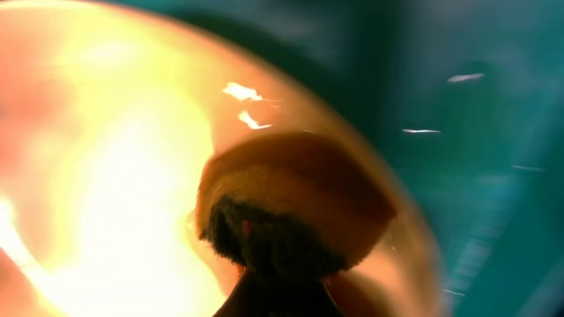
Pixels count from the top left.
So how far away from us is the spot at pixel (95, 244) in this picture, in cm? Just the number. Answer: 11.9
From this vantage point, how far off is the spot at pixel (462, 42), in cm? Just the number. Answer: 7.1
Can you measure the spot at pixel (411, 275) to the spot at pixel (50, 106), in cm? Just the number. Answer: 14.4
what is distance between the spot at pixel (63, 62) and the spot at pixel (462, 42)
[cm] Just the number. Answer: 11.6
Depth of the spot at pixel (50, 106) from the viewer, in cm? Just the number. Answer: 9.6
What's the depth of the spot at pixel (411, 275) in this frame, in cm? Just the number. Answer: 11.0
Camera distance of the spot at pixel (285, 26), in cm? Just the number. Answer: 7.8
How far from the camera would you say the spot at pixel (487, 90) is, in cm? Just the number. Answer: 7.5
